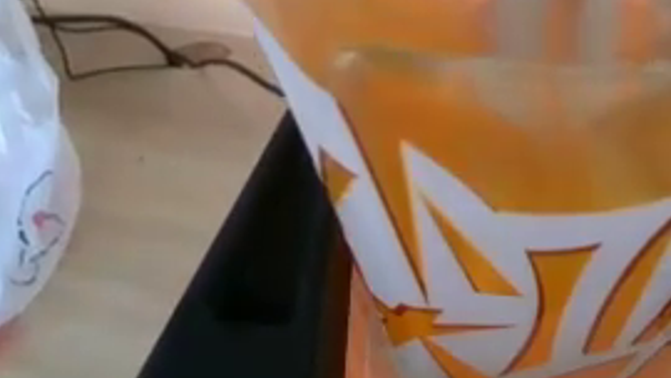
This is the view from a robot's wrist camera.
Of the two, the surface at (x=406, y=180) and the surface at (x=187, y=138), the farther is the surface at (x=187, y=138).
The straight-line distance between the surface at (x=187, y=138) and the surface at (x=383, y=182) is 48.3 centimetres.
The depth of the surface at (x=483, y=371) is 9.1 centimetres.
In this image, the depth of the surface at (x=580, y=302) is roughly 8.0 centimetres.
distance from the surface at (x=498, y=264) to the surface at (x=483, y=371) is roughly 1.8 centimetres
The image puts the surface at (x=383, y=182) at a depth of 7.7 centimetres.
The segment joining the surface at (x=406, y=180) and the surface at (x=547, y=135) has a length of 1.4 centimetres.
The distance from the camera to the surface at (x=498, y=264) is 7.8 centimetres.
